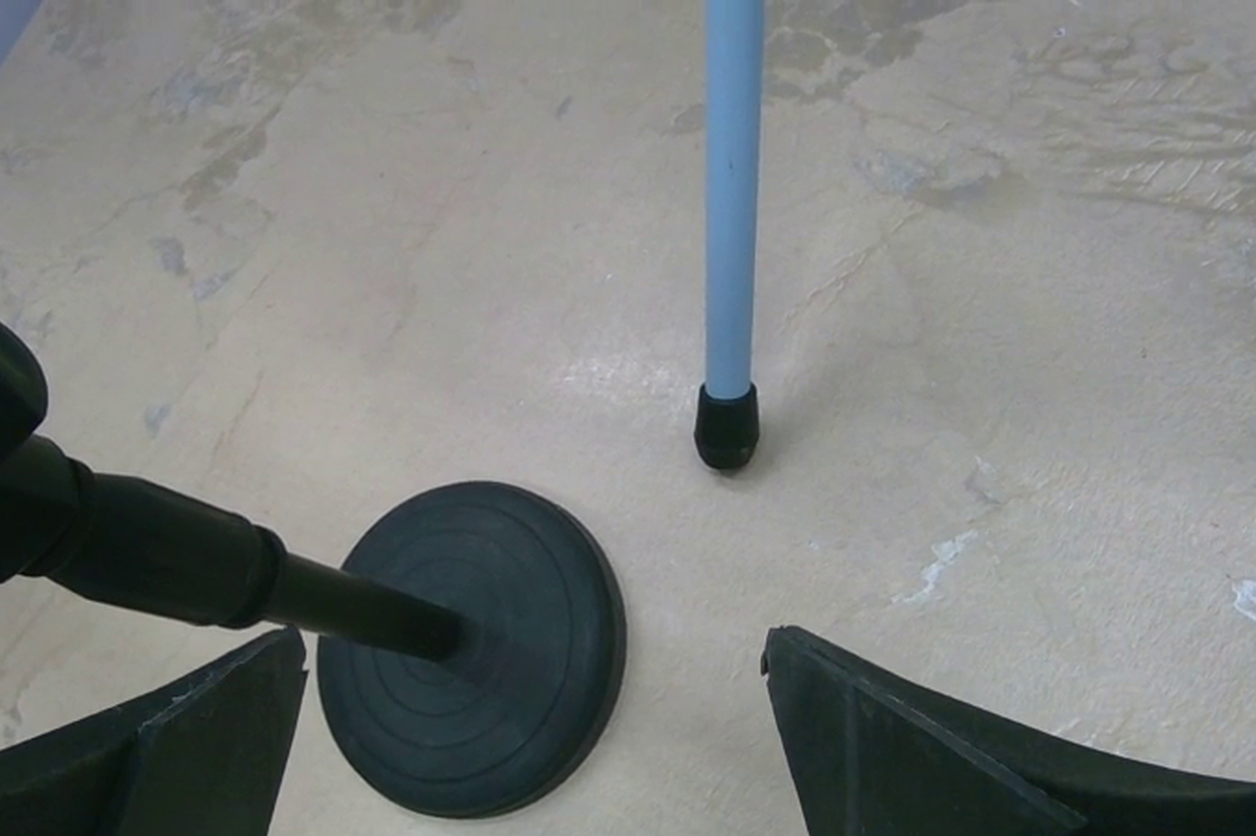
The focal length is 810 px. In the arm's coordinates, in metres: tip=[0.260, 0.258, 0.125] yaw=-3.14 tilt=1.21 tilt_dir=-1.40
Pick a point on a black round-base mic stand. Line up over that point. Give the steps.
Black round-base mic stand: at (464, 616)
Where the gripper would land: (688, 721)
Gap right in the picture ≈ -0.067 m
Gap up in the picture ≈ 0.035 m
Picture right, in the arm's axes = (cos(yaw), sin(yaw)) = (cos(-3.14), sin(-3.14)) = (-1.000, -0.002)
Picture up, in the arm's axes = (-sin(yaw), cos(yaw)) = (0.002, -1.000)
Move = gap right × picture right + gap up × picture up = -0.067 × (-1.000, -0.002) + 0.035 × (0.002, -1.000) = (0.067, -0.035) m
New position = tip + move = (0.260, 0.258) + (0.067, -0.035) = (0.327, 0.223) m
Length of the move = √(0.067² + (-0.035)²) = 0.076 m
Lined up to begin with (within 0.02 m)? 0.076 ≥ 0.02, so no
